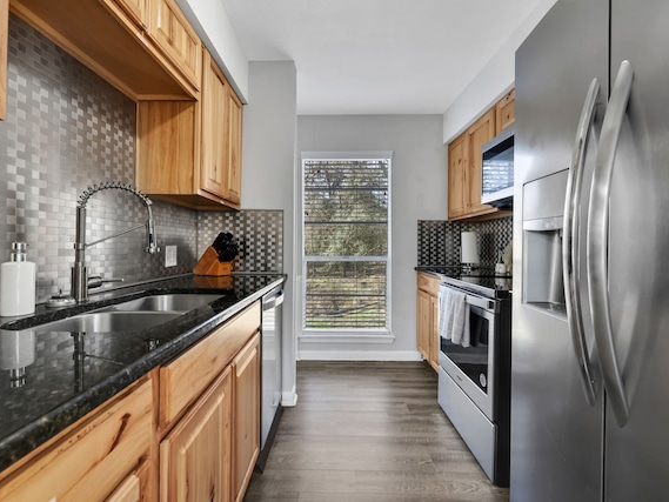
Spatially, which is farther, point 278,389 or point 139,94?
point 278,389

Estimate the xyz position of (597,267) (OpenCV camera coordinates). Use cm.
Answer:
(57, 4, 85)

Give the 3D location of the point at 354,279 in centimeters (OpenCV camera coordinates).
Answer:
(21, 29, 403)

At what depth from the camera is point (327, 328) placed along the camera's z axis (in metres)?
3.99

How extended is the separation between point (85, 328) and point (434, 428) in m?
2.01

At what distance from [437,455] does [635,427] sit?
147cm

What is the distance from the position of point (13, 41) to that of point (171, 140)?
838 mm

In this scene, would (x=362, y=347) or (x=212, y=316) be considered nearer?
(x=212, y=316)

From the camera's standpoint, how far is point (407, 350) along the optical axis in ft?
12.8

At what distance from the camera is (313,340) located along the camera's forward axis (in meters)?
3.92

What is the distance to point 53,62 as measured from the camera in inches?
55.4

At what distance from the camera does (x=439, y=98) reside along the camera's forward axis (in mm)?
3550

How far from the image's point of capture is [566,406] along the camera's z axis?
3.53 ft

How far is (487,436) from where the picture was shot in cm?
193

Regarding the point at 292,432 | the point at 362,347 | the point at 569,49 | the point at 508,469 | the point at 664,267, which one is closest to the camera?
the point at 664,267

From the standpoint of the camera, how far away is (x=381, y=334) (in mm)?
3933

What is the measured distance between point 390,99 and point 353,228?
1.29m

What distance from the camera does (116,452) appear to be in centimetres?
64

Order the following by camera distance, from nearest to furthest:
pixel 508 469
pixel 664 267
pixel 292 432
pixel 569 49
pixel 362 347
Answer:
pixel 664 267, pixel 569 49, pixel 508 469, pixel 292 432, pixel 362 347

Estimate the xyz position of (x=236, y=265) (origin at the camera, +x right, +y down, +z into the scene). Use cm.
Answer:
(-73, 11, 287)

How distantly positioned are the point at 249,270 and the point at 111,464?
227cm

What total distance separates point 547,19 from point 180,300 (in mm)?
1790
